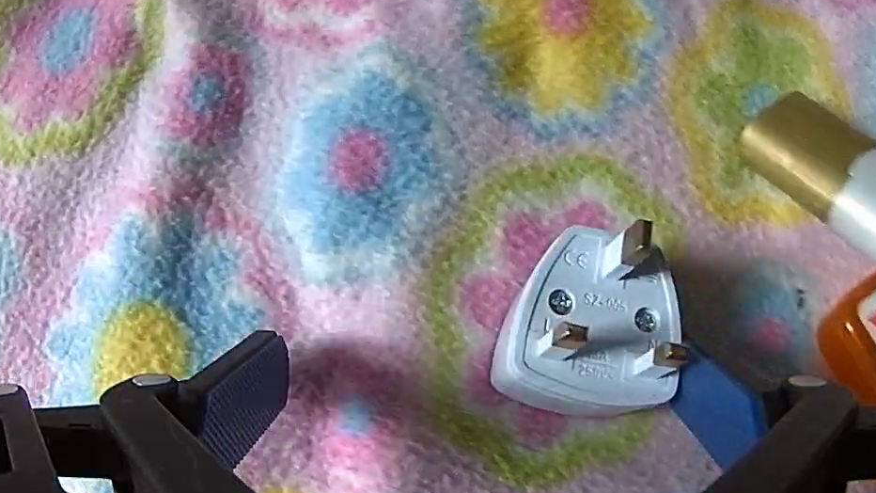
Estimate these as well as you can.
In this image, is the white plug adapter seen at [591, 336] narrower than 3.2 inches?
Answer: Yes.
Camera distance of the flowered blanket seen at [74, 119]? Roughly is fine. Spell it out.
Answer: Seven inches.
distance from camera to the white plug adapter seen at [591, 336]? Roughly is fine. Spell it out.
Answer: Five inches.
